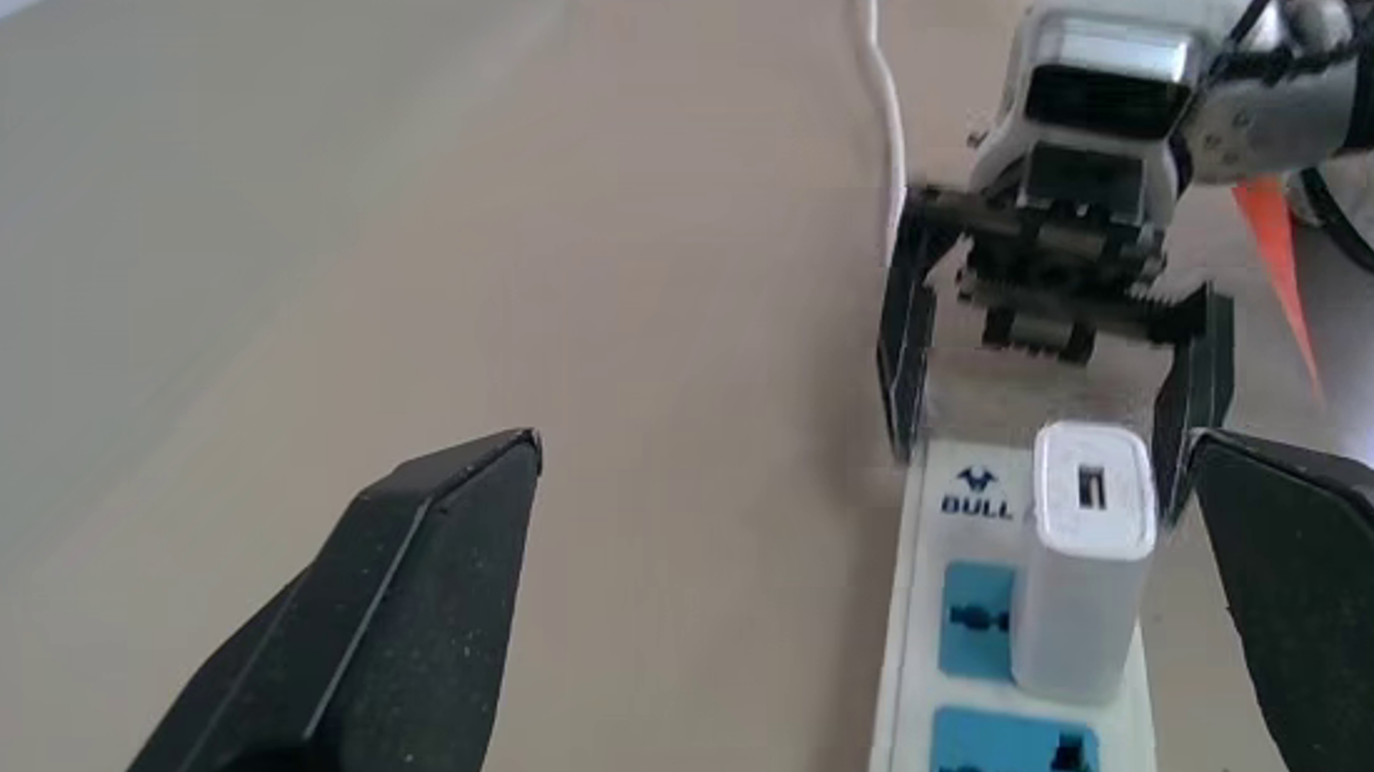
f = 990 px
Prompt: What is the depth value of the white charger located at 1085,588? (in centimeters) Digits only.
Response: 19.3

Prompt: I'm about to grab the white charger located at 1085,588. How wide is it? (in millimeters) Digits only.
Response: 24

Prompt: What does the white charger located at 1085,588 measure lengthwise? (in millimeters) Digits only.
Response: 61

